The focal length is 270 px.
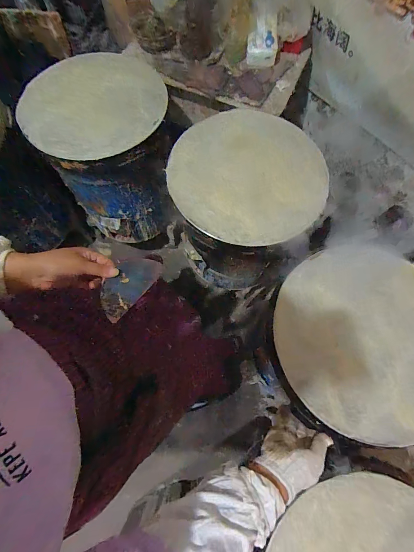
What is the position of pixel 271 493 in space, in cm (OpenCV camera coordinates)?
(8.9, 29.9, 37.3)

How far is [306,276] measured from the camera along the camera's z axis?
0.571 meters

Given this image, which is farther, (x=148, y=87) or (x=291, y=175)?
(x=148, y=87)

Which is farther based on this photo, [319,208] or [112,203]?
[112,203]

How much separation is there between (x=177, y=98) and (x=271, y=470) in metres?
1.043

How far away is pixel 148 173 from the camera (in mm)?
733

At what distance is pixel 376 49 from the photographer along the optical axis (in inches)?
31.58

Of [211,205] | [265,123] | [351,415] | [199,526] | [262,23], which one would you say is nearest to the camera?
[199,526]

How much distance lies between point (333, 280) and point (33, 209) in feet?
3.130

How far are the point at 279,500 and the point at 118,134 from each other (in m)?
0.820

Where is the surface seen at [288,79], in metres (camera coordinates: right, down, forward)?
(0.251, -0.609, 0.843)

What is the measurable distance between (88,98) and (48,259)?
0.577 metres

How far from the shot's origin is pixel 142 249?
4.075ft

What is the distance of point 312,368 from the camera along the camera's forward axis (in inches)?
20.76

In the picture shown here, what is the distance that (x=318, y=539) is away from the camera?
452mm

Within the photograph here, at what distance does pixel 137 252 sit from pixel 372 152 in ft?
3.340

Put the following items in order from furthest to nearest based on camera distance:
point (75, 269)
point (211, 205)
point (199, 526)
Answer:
point (211, 205), point (75, 269), point (199, 526)

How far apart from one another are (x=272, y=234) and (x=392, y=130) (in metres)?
0.683

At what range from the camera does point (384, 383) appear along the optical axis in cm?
51.6

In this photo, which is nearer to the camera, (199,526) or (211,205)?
(199,526)

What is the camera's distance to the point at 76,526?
0.424 meters

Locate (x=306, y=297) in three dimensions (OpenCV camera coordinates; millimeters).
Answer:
(206, 44, 564)

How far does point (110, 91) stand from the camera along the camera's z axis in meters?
0.746
